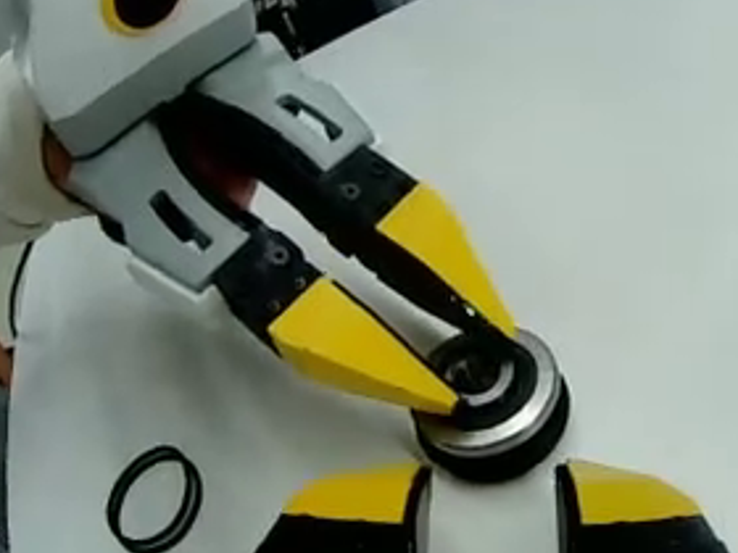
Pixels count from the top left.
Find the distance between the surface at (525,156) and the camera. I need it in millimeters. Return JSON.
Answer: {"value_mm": 257}
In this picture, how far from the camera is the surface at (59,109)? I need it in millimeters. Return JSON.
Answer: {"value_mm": 136}
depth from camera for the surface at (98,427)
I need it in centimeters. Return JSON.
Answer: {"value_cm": 23.1}
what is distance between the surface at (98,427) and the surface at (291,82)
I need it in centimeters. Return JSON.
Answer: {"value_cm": 17.7}
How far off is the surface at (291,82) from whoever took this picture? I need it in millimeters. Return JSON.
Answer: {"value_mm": 172}
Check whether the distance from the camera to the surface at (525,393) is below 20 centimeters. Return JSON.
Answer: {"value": true}
